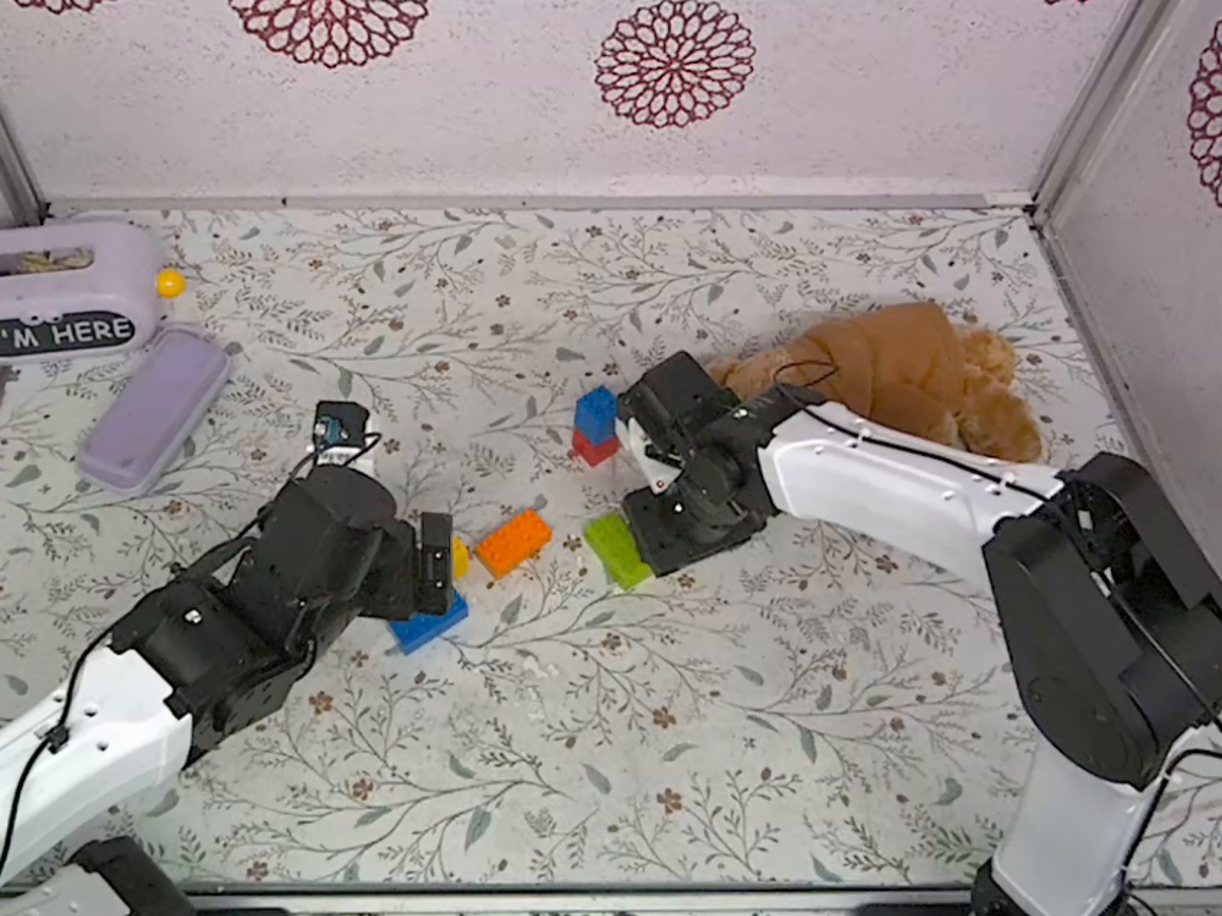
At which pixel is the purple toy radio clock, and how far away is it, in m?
(72, 289), 1.040 m
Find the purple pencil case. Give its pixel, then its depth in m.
(142, 429), 1.011 m
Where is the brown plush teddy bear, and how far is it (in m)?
(963, 387), 0.978 m
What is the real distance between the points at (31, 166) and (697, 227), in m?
0.768
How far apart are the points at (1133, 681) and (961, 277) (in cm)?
75.1
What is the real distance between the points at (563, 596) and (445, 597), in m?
0.231
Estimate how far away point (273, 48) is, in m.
1.121
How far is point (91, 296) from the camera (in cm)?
104.0
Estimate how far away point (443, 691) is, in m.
0.887
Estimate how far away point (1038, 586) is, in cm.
48.6
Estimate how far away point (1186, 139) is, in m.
1.049
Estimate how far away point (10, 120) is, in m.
1.180
